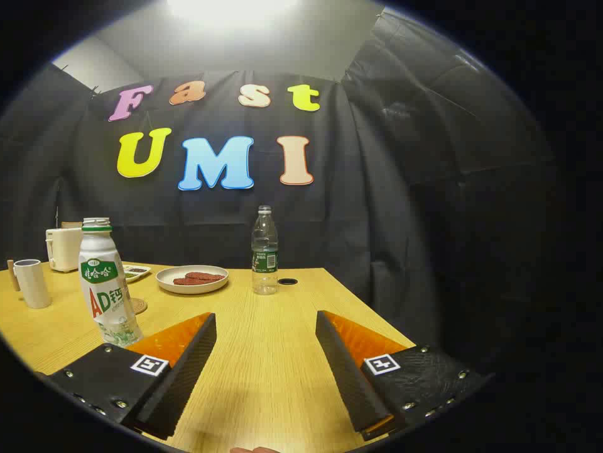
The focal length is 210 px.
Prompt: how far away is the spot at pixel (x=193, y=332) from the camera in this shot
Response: 0.095 meters

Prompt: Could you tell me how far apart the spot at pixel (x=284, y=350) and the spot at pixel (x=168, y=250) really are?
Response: 0.689 meters

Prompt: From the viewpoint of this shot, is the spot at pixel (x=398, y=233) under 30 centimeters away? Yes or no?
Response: No

